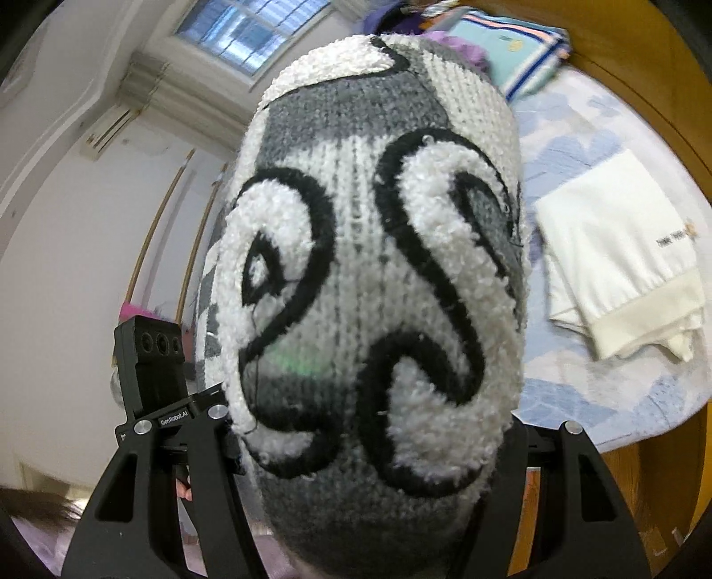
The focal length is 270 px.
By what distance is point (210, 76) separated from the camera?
2.035 m

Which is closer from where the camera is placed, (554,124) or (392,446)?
(392,446)

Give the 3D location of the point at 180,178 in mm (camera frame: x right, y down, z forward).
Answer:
(-1880, -1198, 2326)

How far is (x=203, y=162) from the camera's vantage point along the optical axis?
263.7 centimetres

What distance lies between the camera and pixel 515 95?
0.511 meters

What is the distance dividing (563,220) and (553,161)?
207mm

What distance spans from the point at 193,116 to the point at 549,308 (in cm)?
365.1

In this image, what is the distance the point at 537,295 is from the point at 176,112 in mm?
3667

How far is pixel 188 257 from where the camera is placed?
7.426 ft

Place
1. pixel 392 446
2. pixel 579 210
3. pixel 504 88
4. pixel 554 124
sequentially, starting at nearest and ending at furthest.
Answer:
pixel 392 446
pixel 579 210
pixel 554 124
pixel 504 88

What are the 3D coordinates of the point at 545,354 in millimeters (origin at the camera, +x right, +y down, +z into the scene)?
(311, 104, 363)

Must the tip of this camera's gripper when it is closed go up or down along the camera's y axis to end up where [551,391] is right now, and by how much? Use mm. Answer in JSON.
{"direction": "down", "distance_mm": 124}

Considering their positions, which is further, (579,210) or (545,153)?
(545,153)

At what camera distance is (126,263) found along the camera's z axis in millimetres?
1655

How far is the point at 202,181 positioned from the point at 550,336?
3.309 metres

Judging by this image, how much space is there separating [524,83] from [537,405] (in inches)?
30.88

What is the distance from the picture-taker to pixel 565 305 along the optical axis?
32.3cm

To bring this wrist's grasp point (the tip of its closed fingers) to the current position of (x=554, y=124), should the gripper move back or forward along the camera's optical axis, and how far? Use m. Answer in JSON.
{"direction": "forward", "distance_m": 0.292}

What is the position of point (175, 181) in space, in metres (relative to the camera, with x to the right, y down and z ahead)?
(-1.830, -1.109, 2.204)

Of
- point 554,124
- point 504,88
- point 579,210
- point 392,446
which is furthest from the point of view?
point 504,88

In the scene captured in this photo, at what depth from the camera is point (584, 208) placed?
0.977 feet

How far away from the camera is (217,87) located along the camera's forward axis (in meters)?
2.187

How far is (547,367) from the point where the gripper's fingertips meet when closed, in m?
0.393

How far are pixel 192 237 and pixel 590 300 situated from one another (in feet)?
9.482

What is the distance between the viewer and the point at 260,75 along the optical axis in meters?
2.244

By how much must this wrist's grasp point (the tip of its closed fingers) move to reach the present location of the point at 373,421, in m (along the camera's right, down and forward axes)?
(0.002, -0.012, -0.082)
